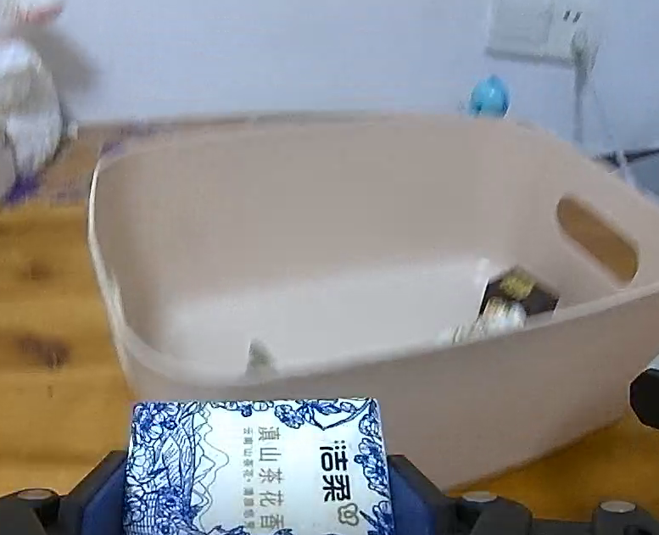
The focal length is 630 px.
Distance of the point at (x=561, y=504) from the lens? Round it. Reply in plain English.
Answer: It's about 30 centimetres away.
From where the camera sits, does the point at (x=557, y=4) lie nearer than the point at (x=334, y=222)?
Answer: no
Checking: how far is the point at (x=51, y=188) from my camera right now? Round it. Reply in plain English.
Answer: Approximately 54 centimetres.
